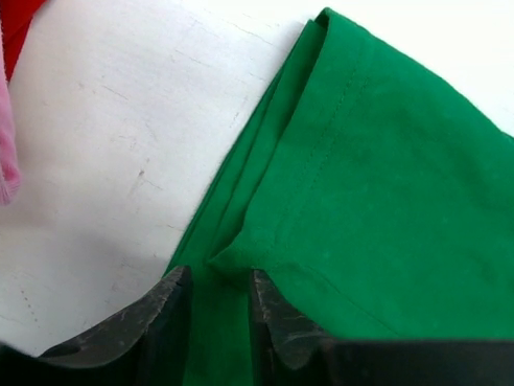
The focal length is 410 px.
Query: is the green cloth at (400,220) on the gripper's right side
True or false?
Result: True.
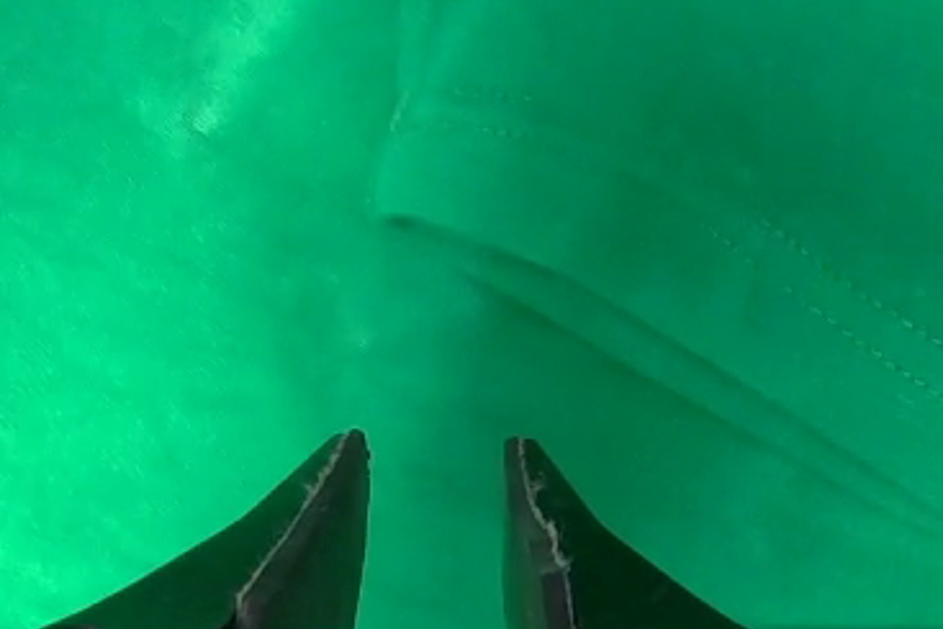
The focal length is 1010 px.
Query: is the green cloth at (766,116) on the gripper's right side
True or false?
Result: True.
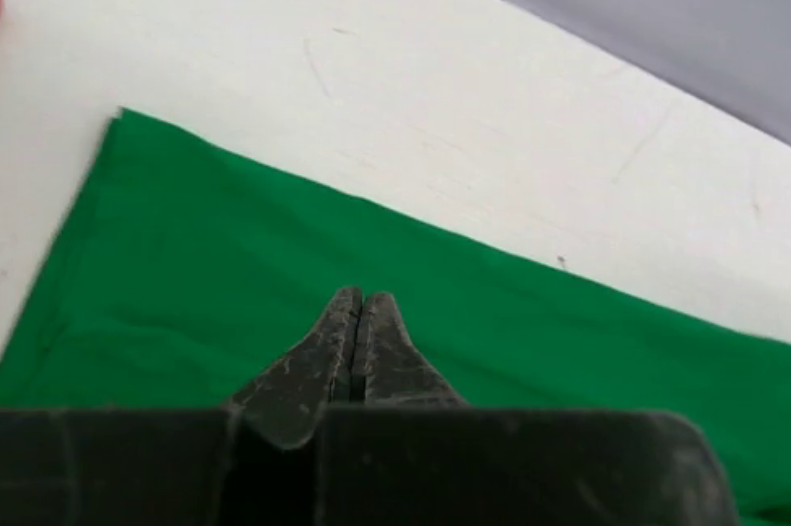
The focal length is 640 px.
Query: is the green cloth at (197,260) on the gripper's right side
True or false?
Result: False.
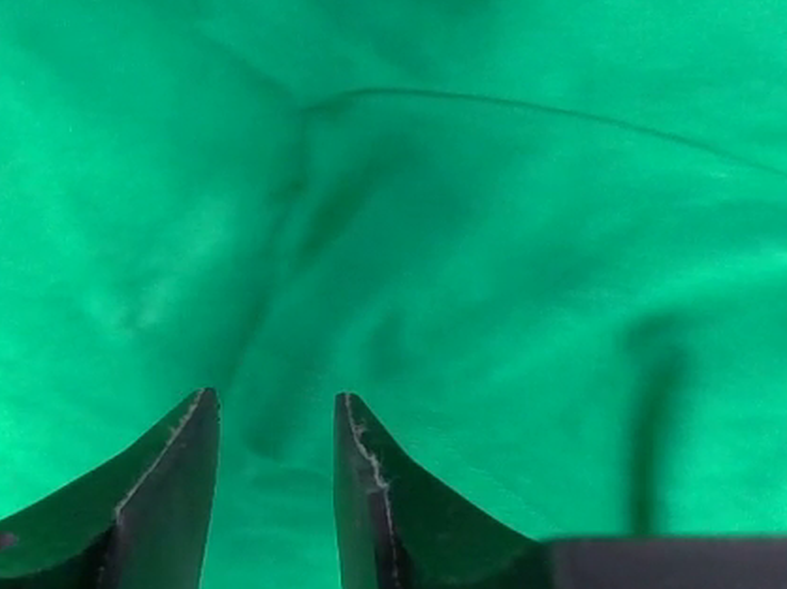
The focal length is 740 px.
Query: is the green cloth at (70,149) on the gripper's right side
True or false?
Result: False.
